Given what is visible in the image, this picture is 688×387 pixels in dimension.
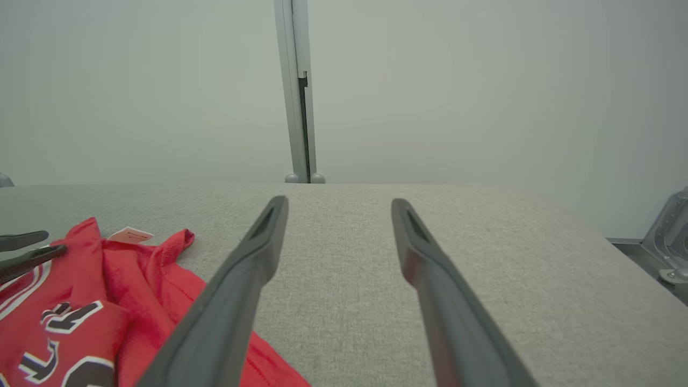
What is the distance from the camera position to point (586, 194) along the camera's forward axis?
2.211ft

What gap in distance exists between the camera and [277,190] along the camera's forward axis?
0.396m

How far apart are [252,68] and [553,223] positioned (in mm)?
622

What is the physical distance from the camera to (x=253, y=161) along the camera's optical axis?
0.700m

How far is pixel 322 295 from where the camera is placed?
0.721 feet

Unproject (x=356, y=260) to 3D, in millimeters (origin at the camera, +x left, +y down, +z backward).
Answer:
(-13, 67, -254)

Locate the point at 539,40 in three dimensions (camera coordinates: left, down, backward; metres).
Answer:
(-0.401, -0.307, -0.518)

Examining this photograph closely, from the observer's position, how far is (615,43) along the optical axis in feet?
1.656

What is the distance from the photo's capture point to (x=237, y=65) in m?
0.587

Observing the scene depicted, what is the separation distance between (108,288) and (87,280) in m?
0.015

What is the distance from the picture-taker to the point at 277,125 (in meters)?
0.649

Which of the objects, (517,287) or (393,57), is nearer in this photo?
(517,287)

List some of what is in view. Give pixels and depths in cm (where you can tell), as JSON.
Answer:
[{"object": "metal fitting", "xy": [671, 236]}, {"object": "garment", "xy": [69, 301]}, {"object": "vertical metal post", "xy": [294, 92], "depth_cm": 61.2}]

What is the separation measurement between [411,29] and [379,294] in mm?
531

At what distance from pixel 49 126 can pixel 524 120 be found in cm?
123.3

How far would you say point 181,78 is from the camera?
0.607 metres

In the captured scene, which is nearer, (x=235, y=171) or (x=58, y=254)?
(x=58, y=254)

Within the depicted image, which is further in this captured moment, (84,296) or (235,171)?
(235,171)
